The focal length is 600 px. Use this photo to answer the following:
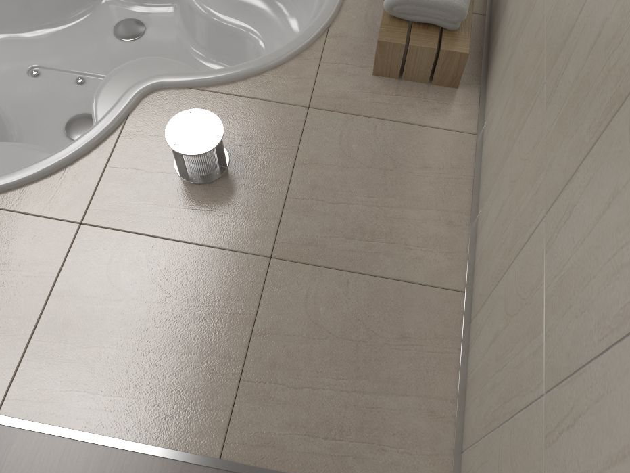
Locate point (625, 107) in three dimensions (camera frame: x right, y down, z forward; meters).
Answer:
(0.39, -0.16, 0.74)

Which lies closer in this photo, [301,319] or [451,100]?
[301,319]

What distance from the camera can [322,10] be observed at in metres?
1.92

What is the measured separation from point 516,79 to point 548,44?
238 millimetres

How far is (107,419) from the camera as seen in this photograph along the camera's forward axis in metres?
1.31

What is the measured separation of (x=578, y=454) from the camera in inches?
27.6

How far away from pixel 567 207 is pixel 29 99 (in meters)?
2.37

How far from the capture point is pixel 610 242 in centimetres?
72

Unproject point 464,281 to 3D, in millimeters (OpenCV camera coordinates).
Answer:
(373, 111, 1489)

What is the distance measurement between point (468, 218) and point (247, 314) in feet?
2.06

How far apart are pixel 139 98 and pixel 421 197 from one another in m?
0.86

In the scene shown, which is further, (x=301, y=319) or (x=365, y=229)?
(x=365, y=229)

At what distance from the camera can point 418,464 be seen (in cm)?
128

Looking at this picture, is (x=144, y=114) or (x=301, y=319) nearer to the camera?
(x=301, y=319)

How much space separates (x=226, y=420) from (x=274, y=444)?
0.38ft

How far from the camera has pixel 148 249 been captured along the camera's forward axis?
1.51 meters

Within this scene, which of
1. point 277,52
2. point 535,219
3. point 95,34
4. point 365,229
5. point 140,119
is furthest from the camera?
point 95,34

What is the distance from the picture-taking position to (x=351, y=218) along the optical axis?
1.57 m

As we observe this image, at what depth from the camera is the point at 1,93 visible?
2.58 metres

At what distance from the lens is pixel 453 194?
1612 millimetres

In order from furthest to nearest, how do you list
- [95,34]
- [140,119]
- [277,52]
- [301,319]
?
[95,34], [277,52], [140,119], [301,319]

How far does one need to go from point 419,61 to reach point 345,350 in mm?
872

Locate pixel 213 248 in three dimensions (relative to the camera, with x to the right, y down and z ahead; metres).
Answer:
(-0.26, 0.03, 1.52)
